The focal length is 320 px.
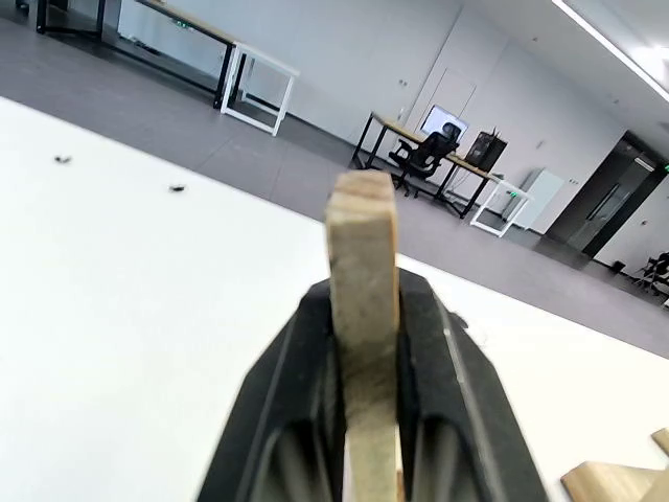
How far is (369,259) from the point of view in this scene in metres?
0.065

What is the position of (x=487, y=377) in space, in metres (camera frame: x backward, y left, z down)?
(-0.059, -0.027, 0.020)

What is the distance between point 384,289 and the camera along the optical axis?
6.6 centimetres

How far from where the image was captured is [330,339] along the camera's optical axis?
0.214ft

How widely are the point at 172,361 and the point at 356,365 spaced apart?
182 millimetres

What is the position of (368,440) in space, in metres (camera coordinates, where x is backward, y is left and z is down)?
(-0.079, -0.006, 0.043)

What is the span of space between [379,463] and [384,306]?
0.155 ft

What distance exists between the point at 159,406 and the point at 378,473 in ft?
0.486

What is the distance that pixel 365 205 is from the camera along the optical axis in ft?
0.213

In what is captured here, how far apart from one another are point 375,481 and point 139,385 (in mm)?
159

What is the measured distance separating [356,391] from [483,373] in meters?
0.028

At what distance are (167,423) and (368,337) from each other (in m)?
0.163

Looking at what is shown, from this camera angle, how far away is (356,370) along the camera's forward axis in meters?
0.069

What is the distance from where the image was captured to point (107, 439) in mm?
155

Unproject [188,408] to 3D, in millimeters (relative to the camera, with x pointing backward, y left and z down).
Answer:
(-185, 90, 81)

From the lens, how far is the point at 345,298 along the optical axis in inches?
2.58

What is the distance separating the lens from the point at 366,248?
6.4 cm

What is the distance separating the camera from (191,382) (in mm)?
200
